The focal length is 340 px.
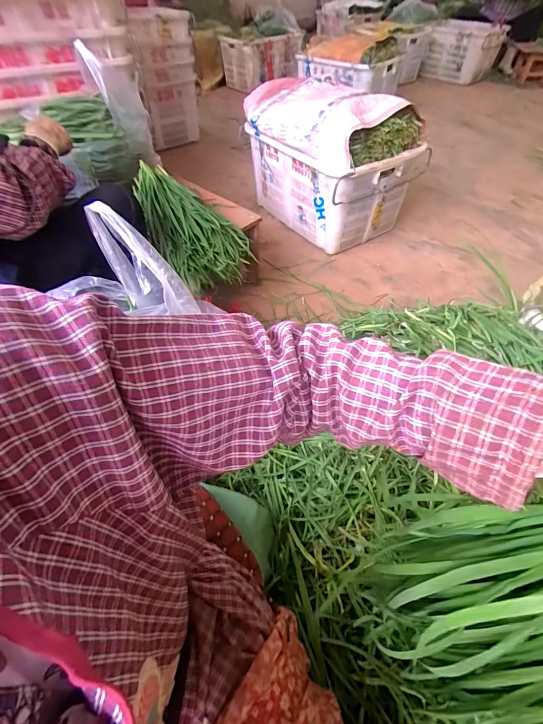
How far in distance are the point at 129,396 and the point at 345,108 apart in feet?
4.177

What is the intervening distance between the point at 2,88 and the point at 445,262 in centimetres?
181.3

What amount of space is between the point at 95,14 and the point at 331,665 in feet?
6.543

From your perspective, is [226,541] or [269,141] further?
[269,141]

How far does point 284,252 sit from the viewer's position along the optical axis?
61.67 inches

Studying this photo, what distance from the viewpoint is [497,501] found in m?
0.224

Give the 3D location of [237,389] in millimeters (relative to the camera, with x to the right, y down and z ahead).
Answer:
(-27, 21, 268)

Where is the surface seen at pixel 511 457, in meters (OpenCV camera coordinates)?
(0.139, 0.055, 0.199)

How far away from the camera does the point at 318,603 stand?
57.4 centimetres

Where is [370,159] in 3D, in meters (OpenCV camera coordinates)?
(0.367, -0.754, 1.279)

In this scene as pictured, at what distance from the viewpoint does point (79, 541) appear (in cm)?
20.1

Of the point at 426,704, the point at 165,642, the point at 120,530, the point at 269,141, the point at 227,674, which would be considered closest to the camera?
the point at 120,530

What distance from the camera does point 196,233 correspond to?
101.9 centimetres

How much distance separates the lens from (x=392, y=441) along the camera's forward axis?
10.40 inches

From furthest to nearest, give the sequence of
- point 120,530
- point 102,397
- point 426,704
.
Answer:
point 426,704 → point 120,530 → point 102,397

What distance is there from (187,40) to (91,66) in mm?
1223

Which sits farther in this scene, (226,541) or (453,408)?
(226,541)

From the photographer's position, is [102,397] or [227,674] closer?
[102,397]

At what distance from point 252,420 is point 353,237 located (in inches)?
53.12

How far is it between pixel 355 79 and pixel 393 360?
262.8 cm

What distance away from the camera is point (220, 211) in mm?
1208

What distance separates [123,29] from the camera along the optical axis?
4.592ft

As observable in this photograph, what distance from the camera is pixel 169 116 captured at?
7.068ft
